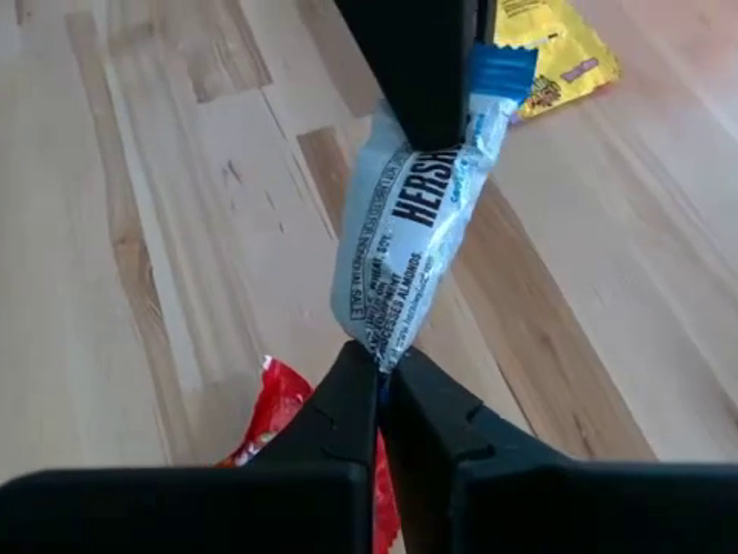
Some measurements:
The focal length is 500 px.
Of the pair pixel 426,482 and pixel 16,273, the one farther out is pixel 16,273.
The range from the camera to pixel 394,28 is 9.6 cm.
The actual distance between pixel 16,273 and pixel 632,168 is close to 31.1 cm.
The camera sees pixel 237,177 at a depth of 25.1 cm.
